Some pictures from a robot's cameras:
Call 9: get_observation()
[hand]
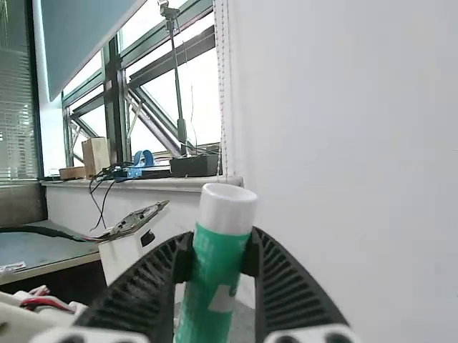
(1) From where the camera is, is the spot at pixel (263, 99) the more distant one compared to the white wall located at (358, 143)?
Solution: Yes.
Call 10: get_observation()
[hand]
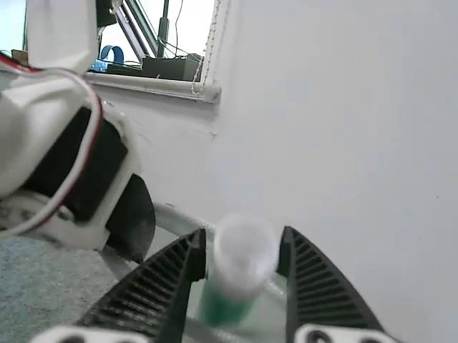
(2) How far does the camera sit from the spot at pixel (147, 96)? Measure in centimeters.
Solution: 70.3
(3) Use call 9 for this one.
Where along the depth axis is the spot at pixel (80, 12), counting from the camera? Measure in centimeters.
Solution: 135.9
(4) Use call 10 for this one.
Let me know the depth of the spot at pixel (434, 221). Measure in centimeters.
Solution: 34.4
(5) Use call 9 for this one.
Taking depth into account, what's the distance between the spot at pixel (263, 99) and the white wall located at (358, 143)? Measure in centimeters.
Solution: 20.5
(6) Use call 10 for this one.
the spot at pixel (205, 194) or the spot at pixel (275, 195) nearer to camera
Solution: spot at pixel (275, 195)
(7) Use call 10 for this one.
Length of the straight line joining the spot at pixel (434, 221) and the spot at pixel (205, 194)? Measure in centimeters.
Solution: 35.9
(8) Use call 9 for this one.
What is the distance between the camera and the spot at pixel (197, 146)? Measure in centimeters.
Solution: 101.6
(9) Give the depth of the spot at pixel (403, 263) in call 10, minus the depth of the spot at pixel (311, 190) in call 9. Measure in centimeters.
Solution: -16.5
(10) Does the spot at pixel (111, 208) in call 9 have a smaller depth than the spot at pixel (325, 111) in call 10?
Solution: No.
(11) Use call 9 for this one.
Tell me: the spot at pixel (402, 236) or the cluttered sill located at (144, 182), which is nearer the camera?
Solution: spot at pixel (402, 236)
